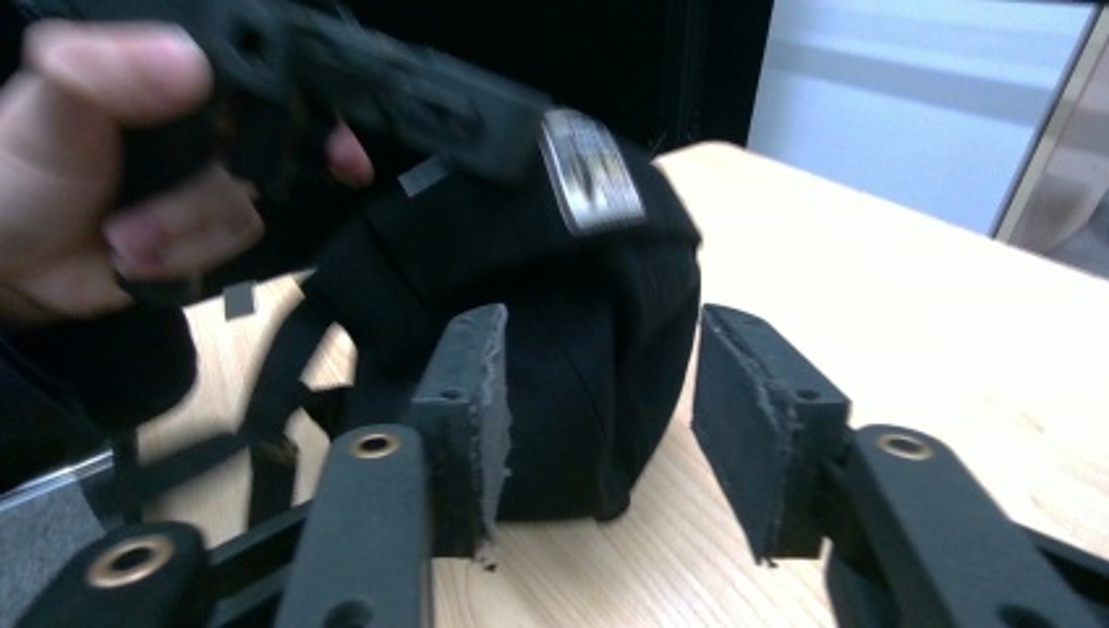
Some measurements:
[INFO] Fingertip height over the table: 161 millimetres
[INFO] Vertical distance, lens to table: 234 millimetres
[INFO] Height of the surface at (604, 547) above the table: 0 millimetres
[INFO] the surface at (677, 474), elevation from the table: 0 millimetres
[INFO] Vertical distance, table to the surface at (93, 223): 163 millimetres
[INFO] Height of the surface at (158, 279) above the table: 141 millimetres
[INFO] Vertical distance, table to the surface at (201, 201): 165 millimetres
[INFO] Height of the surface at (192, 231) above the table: 156 millimetres
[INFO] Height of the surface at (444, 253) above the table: 142 millimetres
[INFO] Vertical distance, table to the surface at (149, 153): 183 millimetres
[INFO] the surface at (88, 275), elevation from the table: 144 millimetres
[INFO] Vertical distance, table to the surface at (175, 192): 169 millimetres
